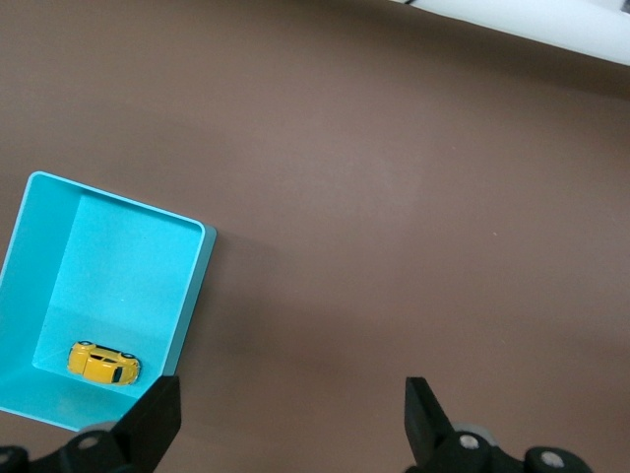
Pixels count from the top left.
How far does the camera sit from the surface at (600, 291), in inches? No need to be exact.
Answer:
23
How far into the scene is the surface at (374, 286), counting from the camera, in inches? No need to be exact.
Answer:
23
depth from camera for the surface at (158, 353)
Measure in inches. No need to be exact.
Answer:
24
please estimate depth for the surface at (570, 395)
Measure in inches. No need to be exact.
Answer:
24
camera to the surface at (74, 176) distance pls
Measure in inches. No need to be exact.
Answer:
23
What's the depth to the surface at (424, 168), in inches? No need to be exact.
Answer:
23
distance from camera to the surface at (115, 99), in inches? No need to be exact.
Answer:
23
